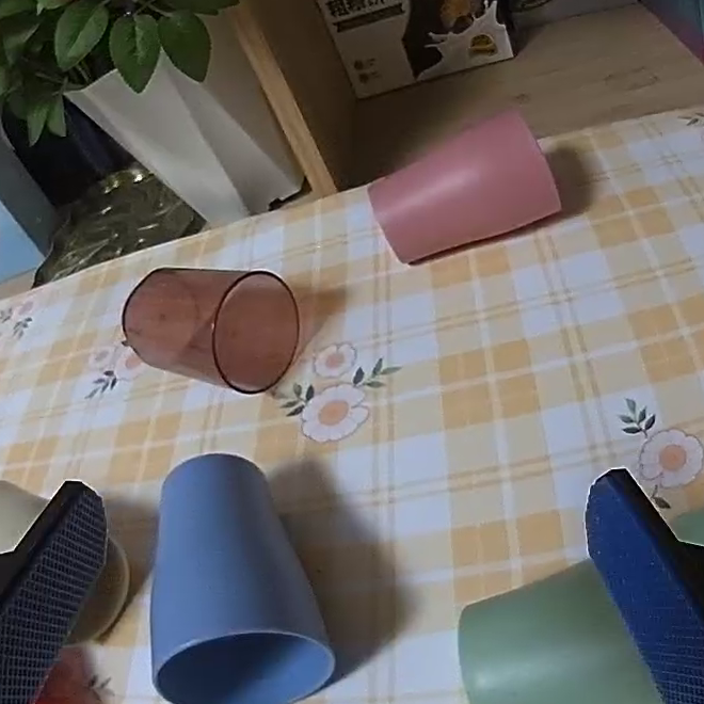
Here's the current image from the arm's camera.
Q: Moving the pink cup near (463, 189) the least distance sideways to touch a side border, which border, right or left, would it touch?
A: right
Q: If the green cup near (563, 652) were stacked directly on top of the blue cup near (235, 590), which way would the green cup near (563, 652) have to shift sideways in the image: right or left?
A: left
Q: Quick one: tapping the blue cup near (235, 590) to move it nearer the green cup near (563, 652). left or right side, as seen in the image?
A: left
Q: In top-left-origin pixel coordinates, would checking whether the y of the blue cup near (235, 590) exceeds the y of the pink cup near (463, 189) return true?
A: yes
